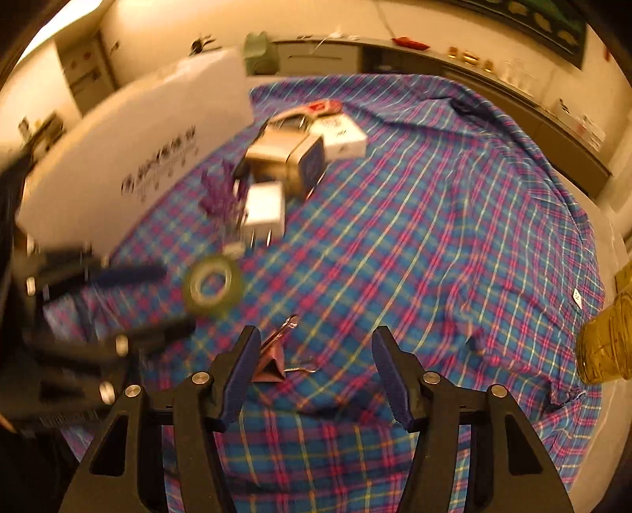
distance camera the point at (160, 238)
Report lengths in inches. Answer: 7.3
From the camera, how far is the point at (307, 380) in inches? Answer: 4.8
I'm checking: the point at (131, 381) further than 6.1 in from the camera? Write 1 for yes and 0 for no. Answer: 0
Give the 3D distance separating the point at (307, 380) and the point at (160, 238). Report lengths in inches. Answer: 6.8
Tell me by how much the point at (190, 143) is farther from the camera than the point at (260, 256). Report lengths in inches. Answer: 2.0
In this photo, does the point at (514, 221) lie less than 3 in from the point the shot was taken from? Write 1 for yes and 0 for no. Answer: 0
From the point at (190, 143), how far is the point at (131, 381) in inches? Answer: 9.4
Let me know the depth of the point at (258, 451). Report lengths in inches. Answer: 3.9
